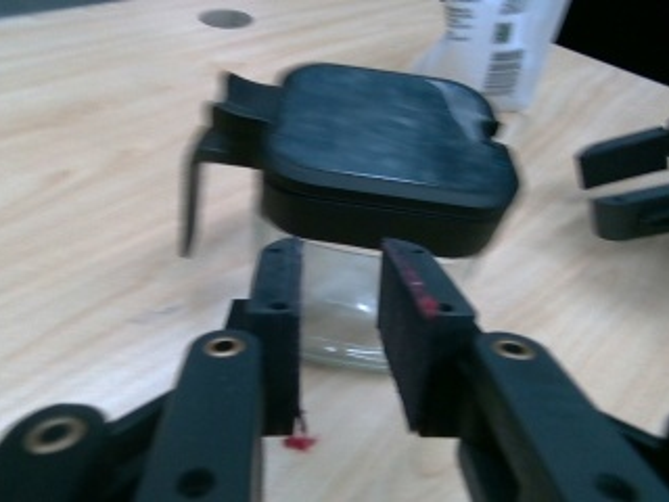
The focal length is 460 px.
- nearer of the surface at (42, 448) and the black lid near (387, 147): surface at (42, 448)
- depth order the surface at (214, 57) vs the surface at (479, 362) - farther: surface at (214, 57)
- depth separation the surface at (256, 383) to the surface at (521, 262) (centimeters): 17
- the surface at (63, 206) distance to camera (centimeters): 22
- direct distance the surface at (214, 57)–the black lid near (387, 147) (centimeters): 28
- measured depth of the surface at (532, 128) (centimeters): 34
